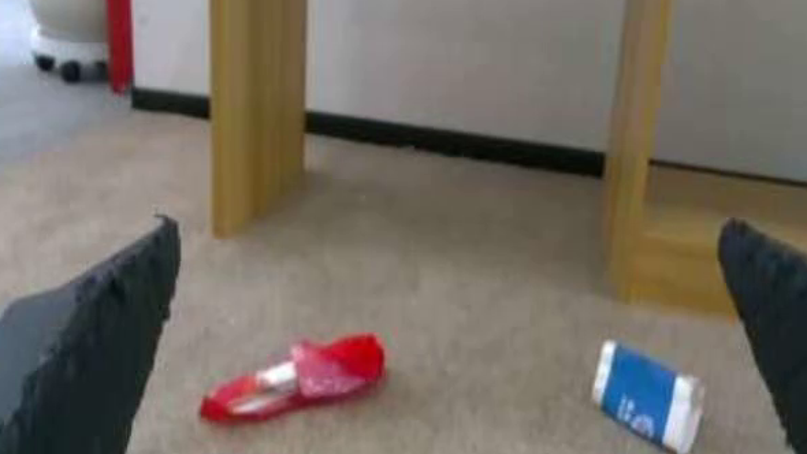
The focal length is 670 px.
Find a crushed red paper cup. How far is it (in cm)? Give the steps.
Location: (318, 375)
Opposite edges: (203, 401), (383, 355)
Apparent span = √((383 − 203)² + (401 − 355)²) = 186 px
Physical span ≈ 21.3 cm
Distance = focal length × physical span ÷ apparent span = 670 × 21.3 ÷ 186 = 76.7 cm
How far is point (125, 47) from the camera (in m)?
1.99
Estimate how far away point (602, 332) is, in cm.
97.0
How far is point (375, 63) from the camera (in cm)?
170.8
